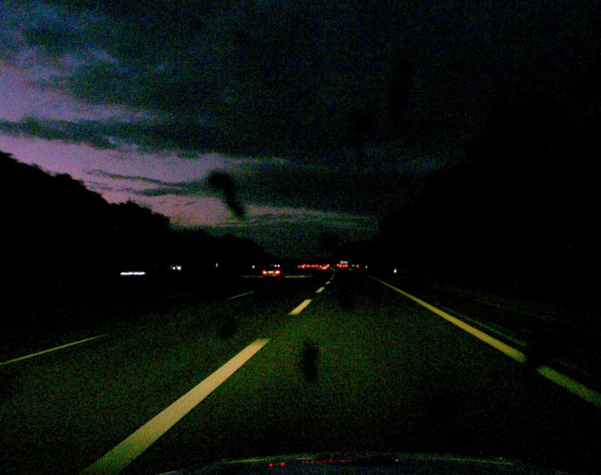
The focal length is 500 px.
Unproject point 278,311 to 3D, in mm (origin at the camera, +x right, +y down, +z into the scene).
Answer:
(-706, 2462, 16889)

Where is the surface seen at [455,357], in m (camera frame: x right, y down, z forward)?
(2.49, 1.91, 7.80)

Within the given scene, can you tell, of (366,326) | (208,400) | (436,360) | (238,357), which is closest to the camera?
(208,400)

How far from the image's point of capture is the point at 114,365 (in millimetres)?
8143

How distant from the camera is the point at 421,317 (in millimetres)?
13942

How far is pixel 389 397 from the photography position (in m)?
5.61

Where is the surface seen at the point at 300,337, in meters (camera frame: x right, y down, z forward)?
(0.03, 2.10, 10.61)

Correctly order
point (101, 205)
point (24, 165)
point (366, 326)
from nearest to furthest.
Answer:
1. point (366, 326)
2. point (24, 165)
3. point (101, 205)

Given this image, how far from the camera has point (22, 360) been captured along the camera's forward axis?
9.08m

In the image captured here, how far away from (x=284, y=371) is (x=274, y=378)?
19.6 inches

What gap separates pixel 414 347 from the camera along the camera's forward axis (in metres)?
8.87

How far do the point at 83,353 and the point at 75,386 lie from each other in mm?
2798

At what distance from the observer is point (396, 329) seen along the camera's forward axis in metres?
11.6

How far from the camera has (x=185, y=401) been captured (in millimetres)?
5788

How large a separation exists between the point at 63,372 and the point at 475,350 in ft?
21.5

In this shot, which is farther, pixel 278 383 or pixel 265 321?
pixel 265 321

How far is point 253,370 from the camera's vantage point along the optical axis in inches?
291

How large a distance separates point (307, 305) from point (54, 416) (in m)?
14.0

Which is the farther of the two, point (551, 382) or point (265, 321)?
point (265, 321)

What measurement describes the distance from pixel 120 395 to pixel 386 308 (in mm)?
11850

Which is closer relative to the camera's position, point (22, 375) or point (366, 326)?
point (22, 375)

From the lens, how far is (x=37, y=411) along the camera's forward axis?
222 inches

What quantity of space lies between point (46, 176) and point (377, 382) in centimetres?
7288
